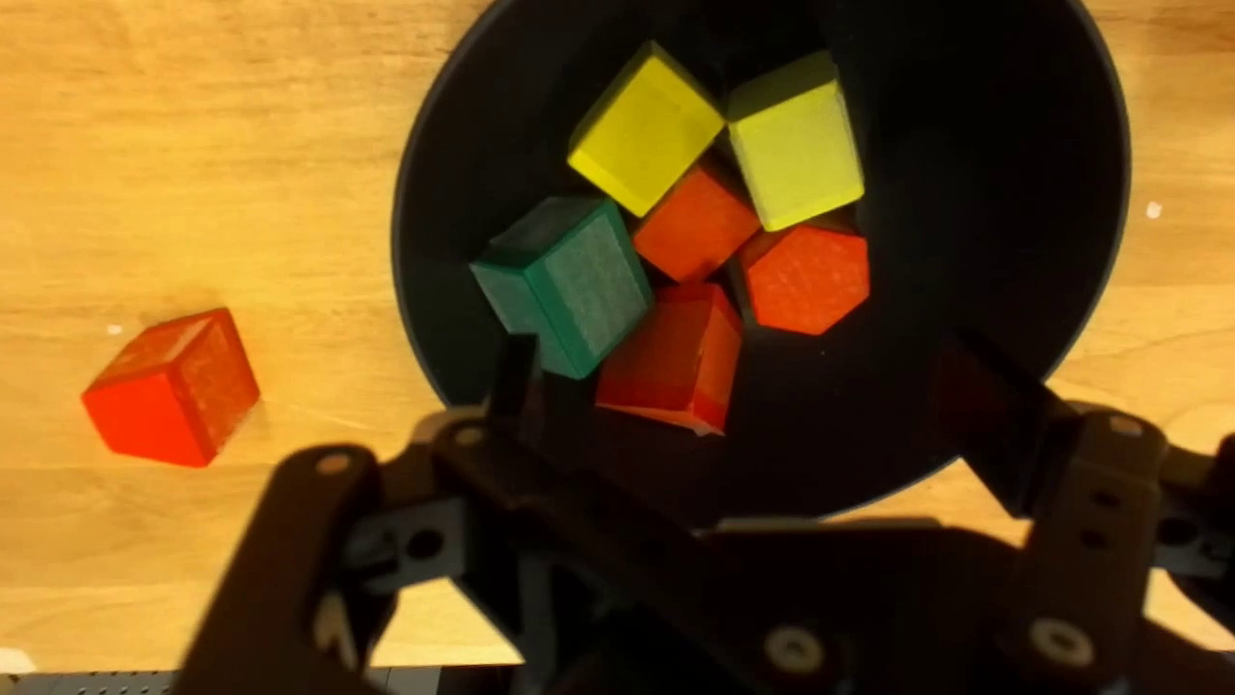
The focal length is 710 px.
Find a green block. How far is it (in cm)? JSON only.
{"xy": [584, 284], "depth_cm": 19.8}
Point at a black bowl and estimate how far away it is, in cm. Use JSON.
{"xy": [994, 194], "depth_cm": 19.2}
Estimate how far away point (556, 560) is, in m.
0.086
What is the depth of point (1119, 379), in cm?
25.1
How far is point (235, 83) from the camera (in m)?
0.204
